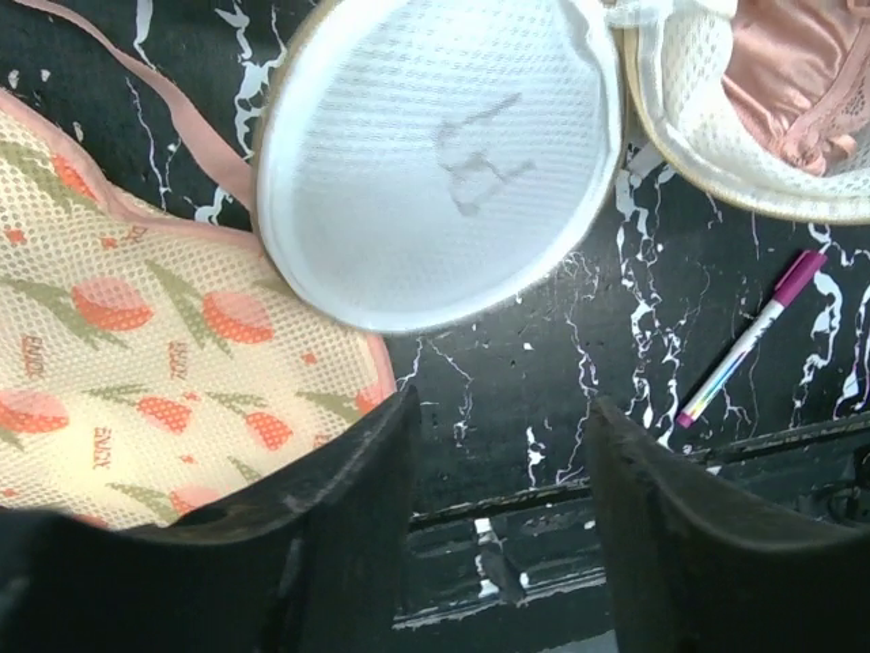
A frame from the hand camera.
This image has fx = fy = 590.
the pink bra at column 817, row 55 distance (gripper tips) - 0.238m
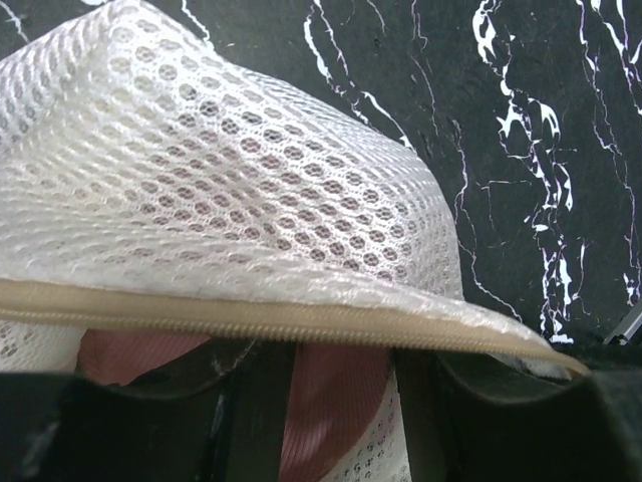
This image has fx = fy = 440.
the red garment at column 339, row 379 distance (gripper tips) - 0.031m
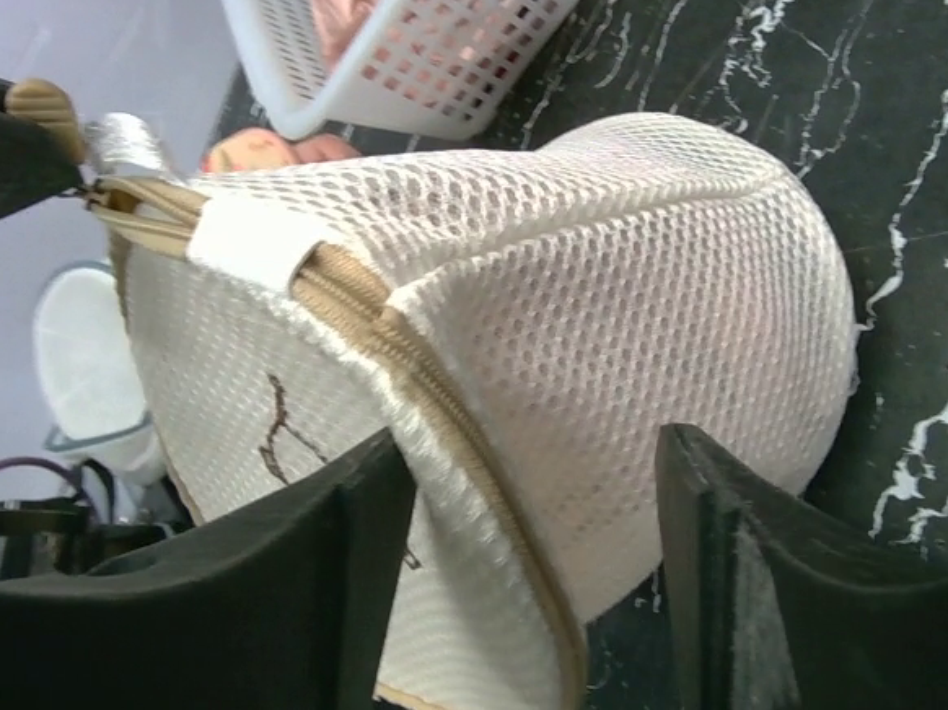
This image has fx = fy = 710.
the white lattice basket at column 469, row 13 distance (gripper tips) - 0.259m
